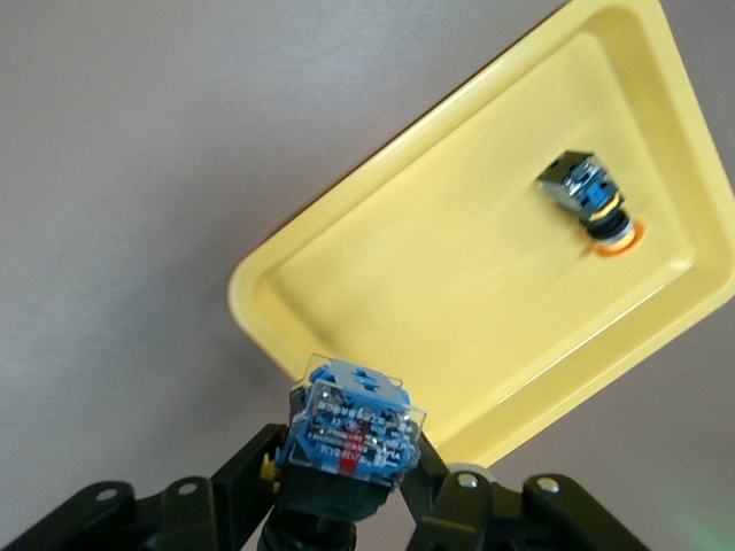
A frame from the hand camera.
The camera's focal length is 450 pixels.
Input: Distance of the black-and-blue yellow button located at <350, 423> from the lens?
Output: Approximately 4.8 inches
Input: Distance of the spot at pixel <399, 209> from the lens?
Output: Approximately 12.4 inches
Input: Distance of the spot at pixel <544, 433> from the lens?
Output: Approximately 16.0 inches
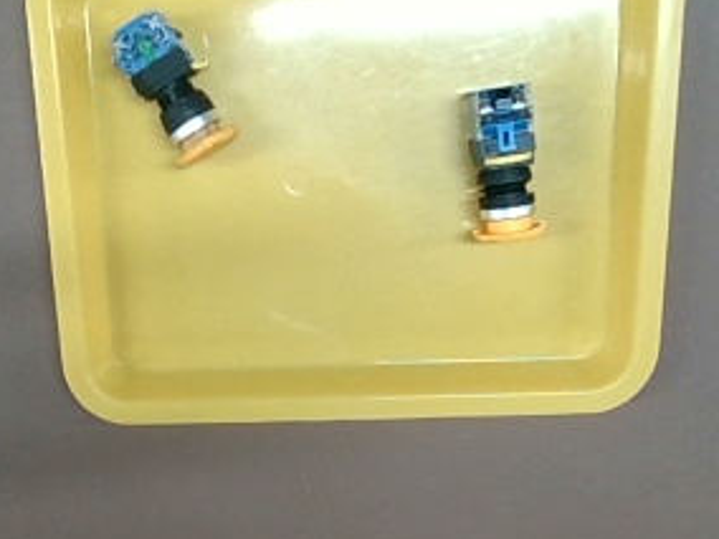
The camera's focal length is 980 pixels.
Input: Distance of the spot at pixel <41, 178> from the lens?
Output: Approximately 21.6 inches
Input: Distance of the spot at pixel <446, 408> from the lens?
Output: Approximately 21.8 inches
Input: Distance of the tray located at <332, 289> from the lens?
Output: Approximately 22.3 inches
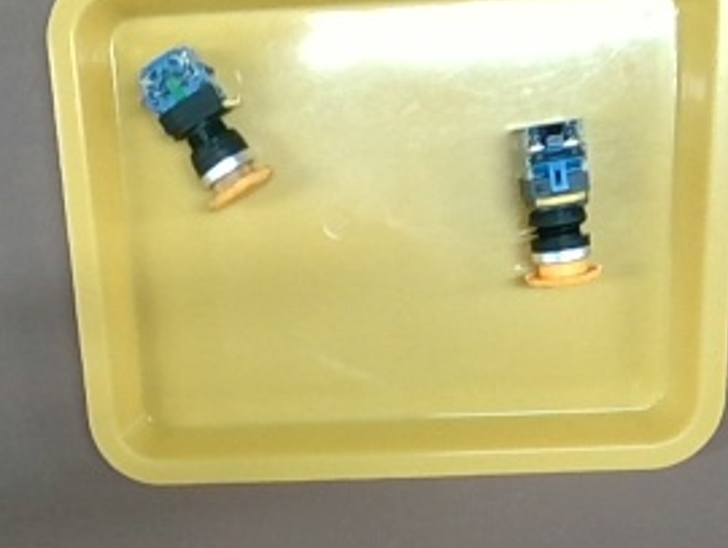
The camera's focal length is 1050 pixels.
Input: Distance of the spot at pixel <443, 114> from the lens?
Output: Approximately 21.6 inches
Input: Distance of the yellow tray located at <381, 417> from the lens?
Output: Approximately 22.4 inches
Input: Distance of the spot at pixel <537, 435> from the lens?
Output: Approximately 21.8 inches
